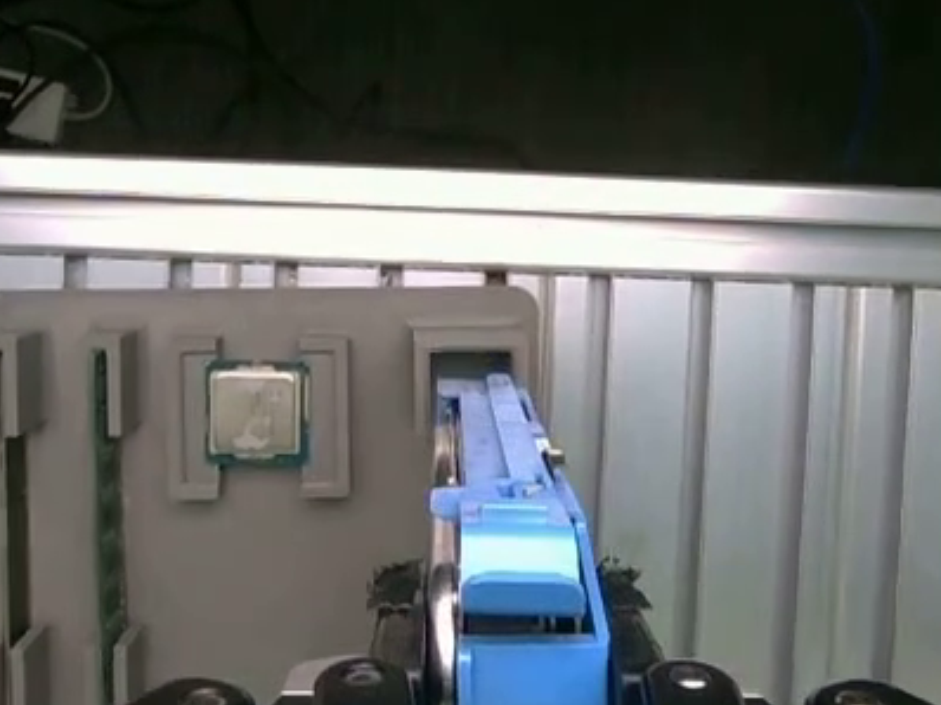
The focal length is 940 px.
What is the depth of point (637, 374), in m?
0.36
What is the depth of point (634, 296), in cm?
35.5
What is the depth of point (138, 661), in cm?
33.7
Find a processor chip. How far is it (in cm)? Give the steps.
Pixel: (256, 427)
Edge pixels: (257, 365), (257, 462)
Apparent span = 462 - 365 = 97 px
Actual span ~ 3.5 cm
Distance from the camera = focal length * actual span / apparent span = 940 * 3.5 / 97 = 33.9 cm
